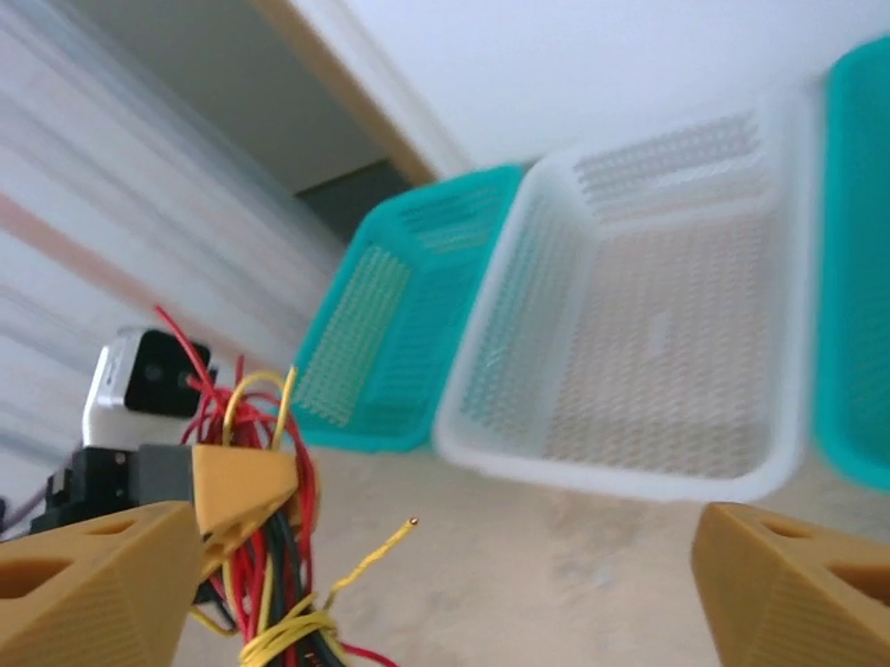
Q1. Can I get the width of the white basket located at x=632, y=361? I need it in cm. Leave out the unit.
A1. 26.6

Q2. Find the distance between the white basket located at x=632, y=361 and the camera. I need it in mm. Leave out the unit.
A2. 491

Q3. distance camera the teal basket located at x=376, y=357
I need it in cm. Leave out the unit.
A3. 72.6

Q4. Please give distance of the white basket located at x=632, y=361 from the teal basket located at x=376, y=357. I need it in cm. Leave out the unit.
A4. 34.9

